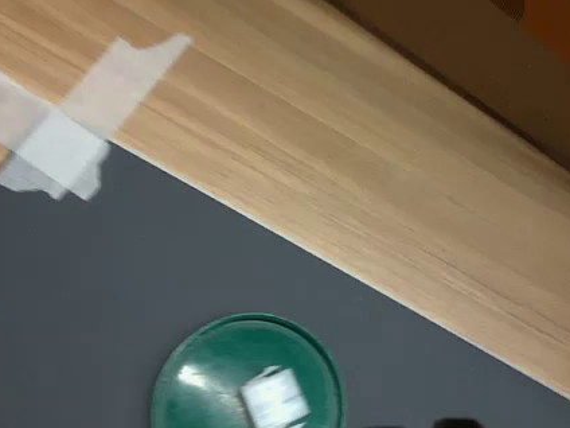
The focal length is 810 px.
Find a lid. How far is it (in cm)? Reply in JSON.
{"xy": [194, 421], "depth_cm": 38.2}
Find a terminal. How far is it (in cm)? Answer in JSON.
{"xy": [273, 404], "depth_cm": 38.7}
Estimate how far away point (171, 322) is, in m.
0.402
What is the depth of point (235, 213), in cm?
43.1
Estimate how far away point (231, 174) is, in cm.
43.9
